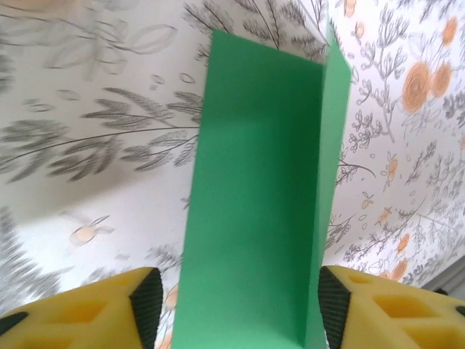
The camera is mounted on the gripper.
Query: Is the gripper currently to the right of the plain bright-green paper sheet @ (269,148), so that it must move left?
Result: No
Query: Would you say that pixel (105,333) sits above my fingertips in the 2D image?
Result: No
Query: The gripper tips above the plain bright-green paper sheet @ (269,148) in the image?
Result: No
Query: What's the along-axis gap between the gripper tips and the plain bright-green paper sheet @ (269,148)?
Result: 83 millimetres
